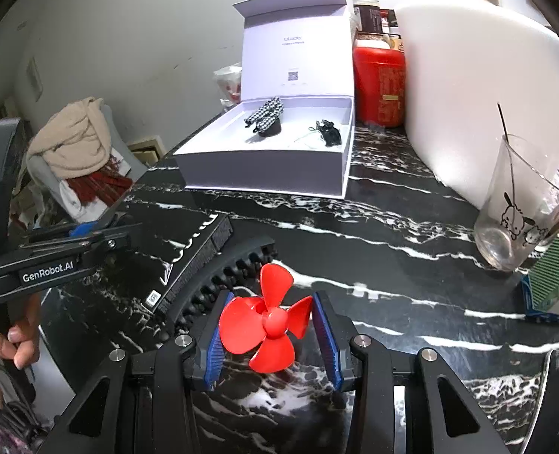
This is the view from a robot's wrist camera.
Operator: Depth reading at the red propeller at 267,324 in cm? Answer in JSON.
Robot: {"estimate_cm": 9.1}
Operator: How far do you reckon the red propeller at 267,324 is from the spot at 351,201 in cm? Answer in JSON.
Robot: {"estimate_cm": 19.0}
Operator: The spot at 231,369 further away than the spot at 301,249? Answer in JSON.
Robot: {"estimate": false}
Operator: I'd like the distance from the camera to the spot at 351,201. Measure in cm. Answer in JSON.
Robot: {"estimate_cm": 24.6}
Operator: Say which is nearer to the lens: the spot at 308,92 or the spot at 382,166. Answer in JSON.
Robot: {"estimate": "spot at 382,166"}
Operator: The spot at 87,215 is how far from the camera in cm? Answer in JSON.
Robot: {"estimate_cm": 66.4}
